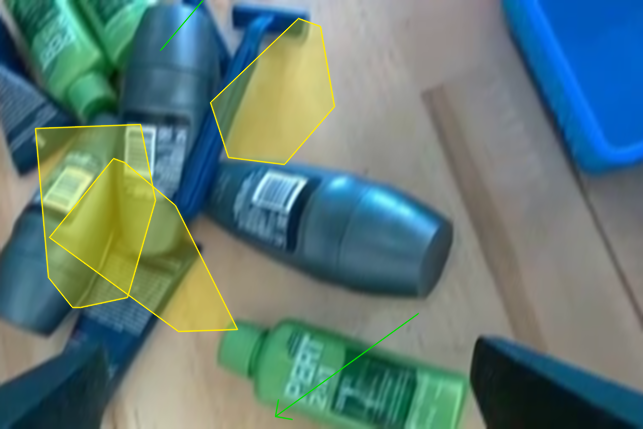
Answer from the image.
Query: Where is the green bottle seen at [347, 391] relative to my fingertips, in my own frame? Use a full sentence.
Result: To land the fingertips on the green bottle seen at [347, 391], translate the gripper 1 inch right, 2 inches down and 3 inches forward.
